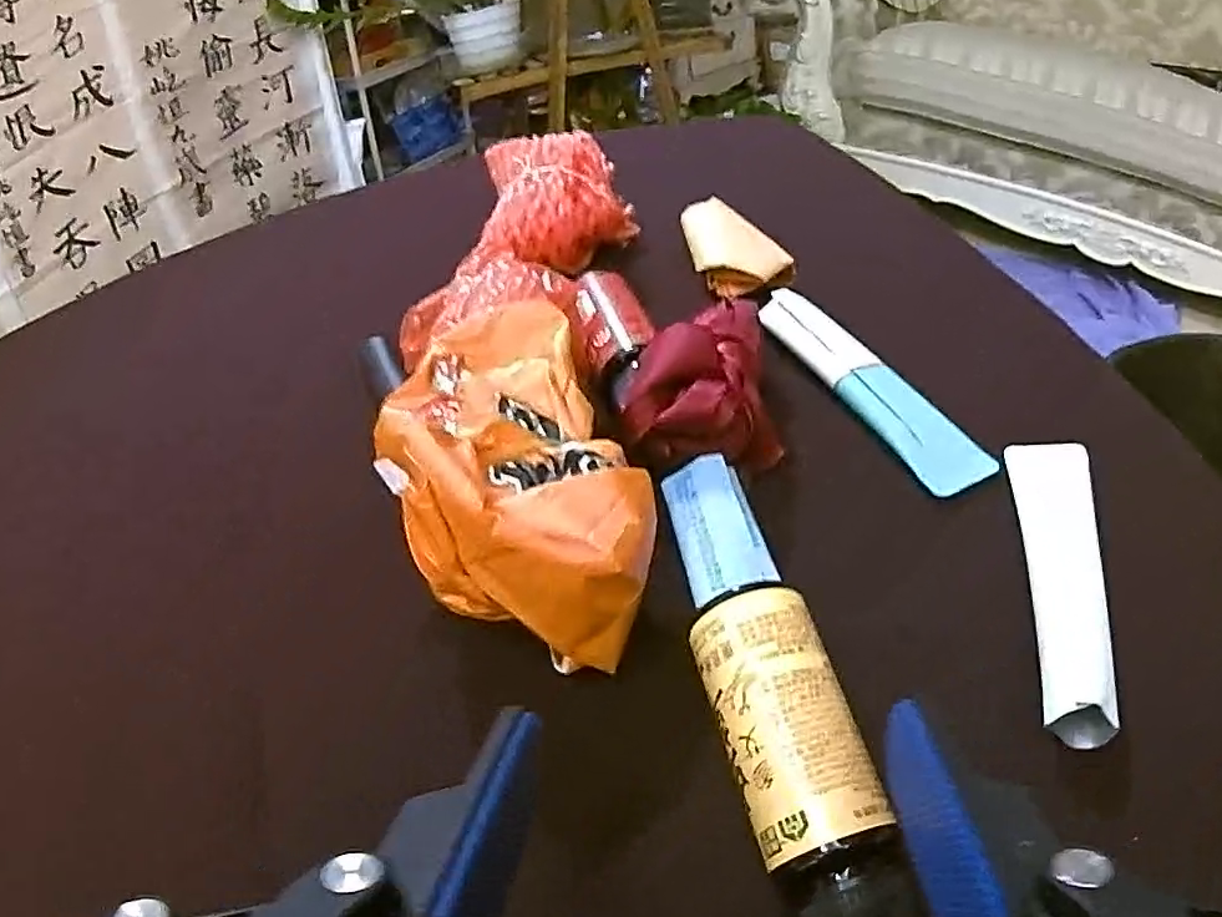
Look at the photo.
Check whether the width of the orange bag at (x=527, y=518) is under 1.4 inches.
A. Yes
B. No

B

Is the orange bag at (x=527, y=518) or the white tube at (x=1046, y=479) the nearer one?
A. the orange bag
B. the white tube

A

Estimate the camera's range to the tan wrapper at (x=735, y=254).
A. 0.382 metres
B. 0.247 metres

B

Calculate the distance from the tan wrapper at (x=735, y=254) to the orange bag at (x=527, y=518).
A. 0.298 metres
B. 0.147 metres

B

